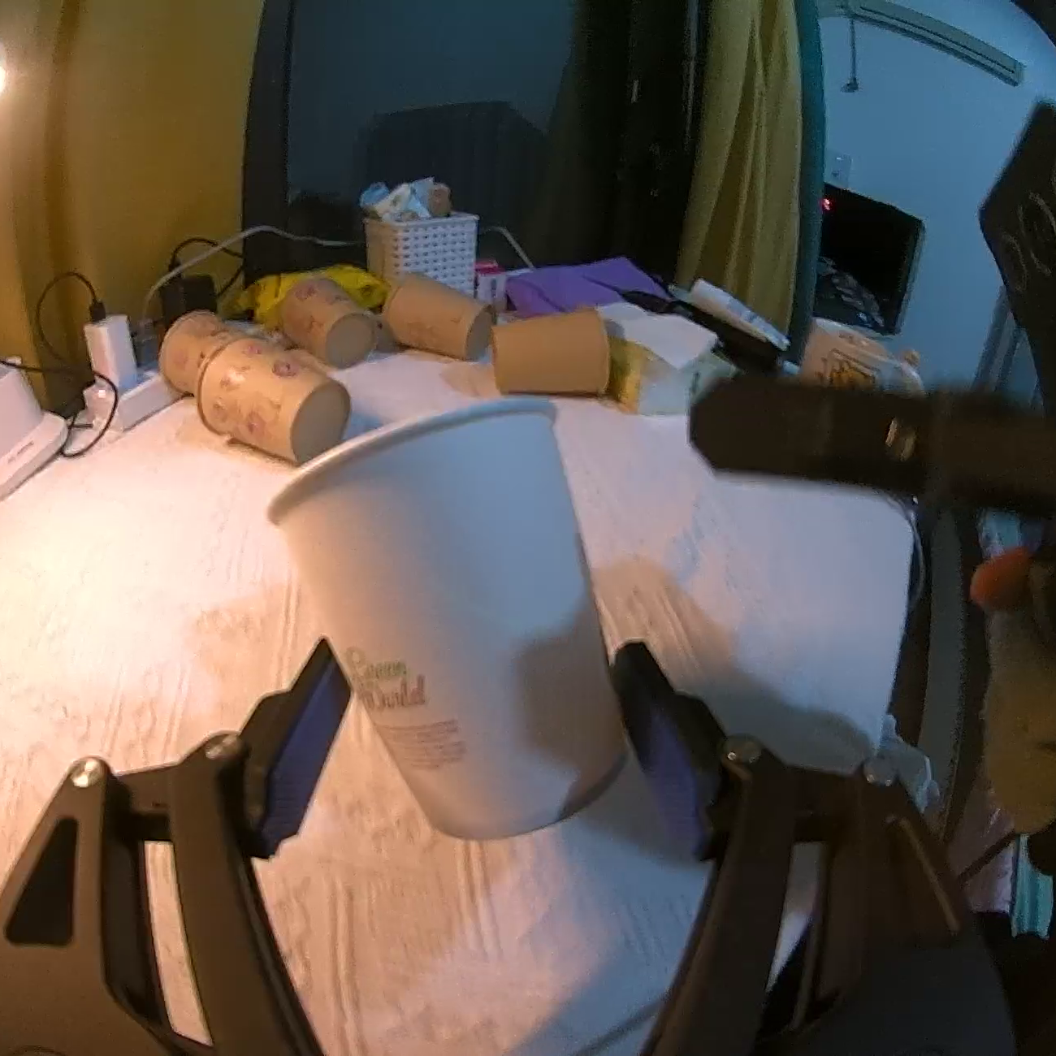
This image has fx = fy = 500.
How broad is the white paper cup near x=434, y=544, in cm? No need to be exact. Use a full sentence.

A gripper closing on the white paper cup near x=434, y=544 needs an opening of about 5 cm.

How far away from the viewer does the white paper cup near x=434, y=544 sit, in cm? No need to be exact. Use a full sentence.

The distance between the lens and the white paper cup near x=434, y=544 is 9 cm.

